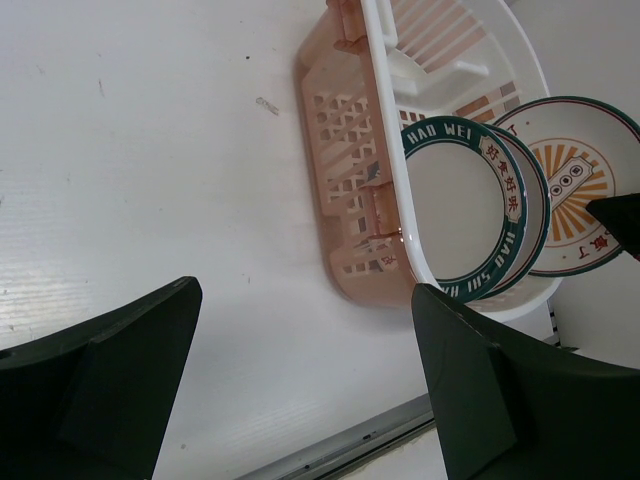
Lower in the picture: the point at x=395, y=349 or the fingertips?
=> the point at x=395, y=349
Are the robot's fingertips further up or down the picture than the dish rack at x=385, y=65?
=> down
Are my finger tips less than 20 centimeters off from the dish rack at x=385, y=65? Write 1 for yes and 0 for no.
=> 0
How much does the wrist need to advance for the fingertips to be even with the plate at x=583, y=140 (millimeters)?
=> 278 millimeters
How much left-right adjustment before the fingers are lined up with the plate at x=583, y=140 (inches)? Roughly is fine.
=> 11 inches to the right
